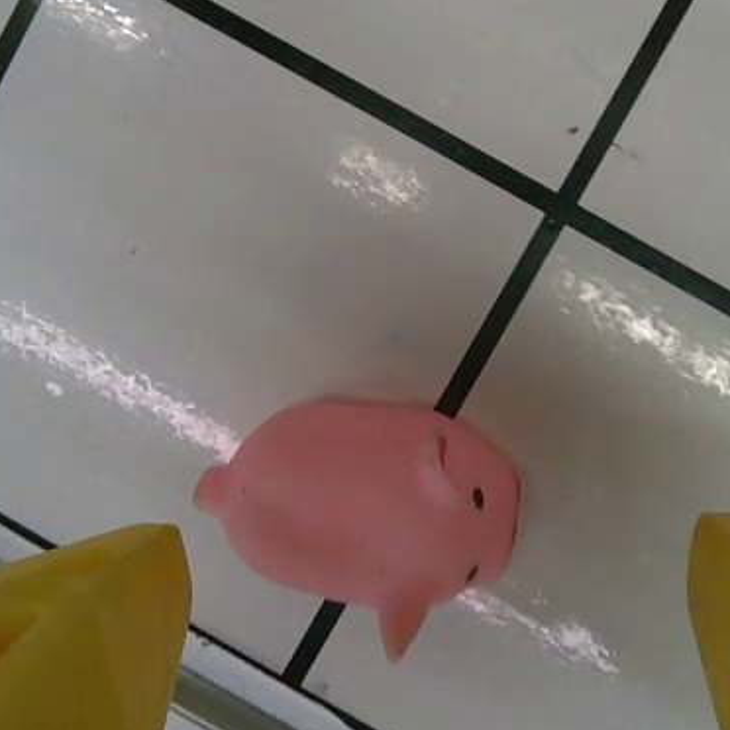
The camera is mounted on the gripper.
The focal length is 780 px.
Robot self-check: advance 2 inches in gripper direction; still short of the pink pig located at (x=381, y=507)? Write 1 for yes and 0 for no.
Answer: 0
